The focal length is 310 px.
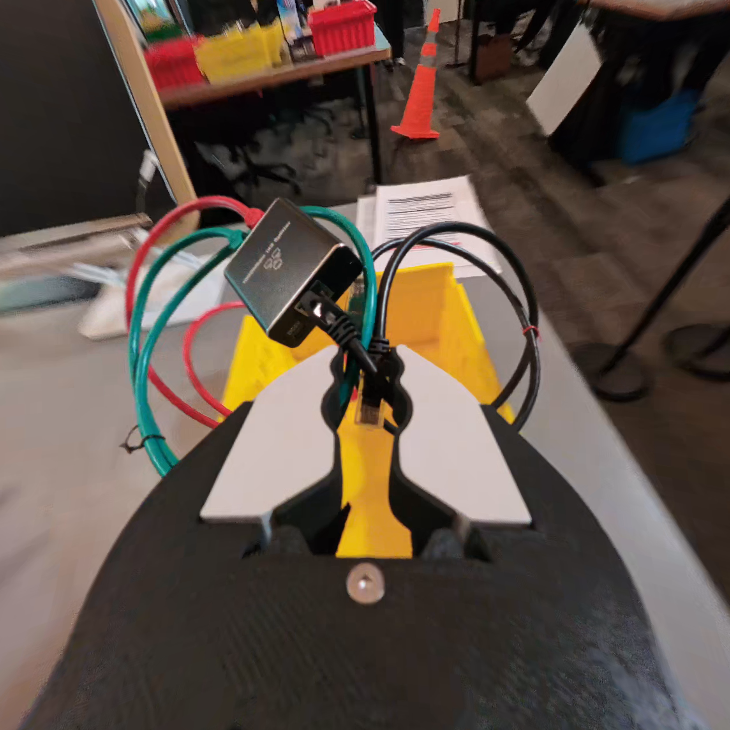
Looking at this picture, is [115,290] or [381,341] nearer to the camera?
[381,341]

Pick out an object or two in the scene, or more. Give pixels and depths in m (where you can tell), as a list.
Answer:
- yellow bin [439,307]: 0.350 m
- orange cone [420,85]: 2.387 m
- black cord [519,307]
- clear plug [369,409]
- green cord [144,357]
- small black switch [285,268]: 0.143 m

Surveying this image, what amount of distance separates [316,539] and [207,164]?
90.21 inches

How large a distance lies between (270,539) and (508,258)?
0.195 meters

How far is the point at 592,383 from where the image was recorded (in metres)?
1.081

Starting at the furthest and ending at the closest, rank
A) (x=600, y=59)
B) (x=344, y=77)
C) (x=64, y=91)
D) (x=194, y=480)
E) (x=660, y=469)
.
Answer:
(x=600, y=59) > (x=344, y=77) > (x=660, y=469) > (x=64, y=91) > (x=194, y=480)

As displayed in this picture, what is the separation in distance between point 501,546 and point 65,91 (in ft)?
1.677

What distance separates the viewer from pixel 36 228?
366 millimetres

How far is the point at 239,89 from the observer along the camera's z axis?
50.52 inches

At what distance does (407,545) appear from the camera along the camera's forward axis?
261mm

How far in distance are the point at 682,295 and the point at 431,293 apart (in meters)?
1.545

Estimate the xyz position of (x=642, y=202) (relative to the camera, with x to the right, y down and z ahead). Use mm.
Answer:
(1483, -863, 1666)

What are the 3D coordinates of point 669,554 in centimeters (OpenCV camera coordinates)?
(22.6, 14.1, 23.0)

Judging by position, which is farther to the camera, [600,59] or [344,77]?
[600,59]

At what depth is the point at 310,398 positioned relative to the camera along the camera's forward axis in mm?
97

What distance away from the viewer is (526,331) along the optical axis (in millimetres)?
194

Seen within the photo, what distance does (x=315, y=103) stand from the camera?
56.34 inches

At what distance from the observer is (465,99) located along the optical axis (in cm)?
305.8
